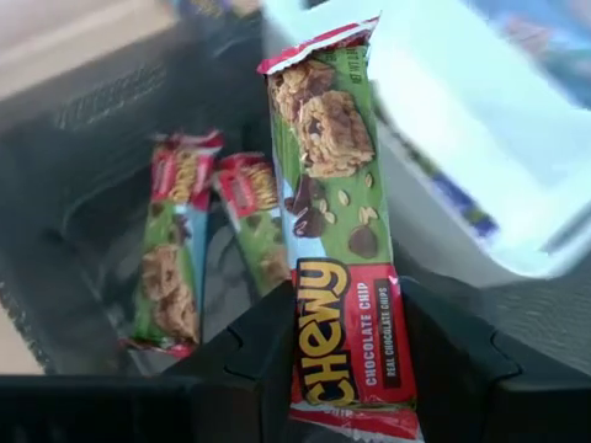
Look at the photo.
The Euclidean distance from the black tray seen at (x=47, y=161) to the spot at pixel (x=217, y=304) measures 11.1 centimetres.
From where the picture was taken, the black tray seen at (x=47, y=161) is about 19.4 centimetres away.
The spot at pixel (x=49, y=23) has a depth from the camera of 27.3 centimetres.
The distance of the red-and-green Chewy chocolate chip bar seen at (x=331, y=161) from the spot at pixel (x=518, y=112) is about 21.8 centimetres.
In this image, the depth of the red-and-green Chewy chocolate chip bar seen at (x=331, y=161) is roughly 10.5 centimetres.
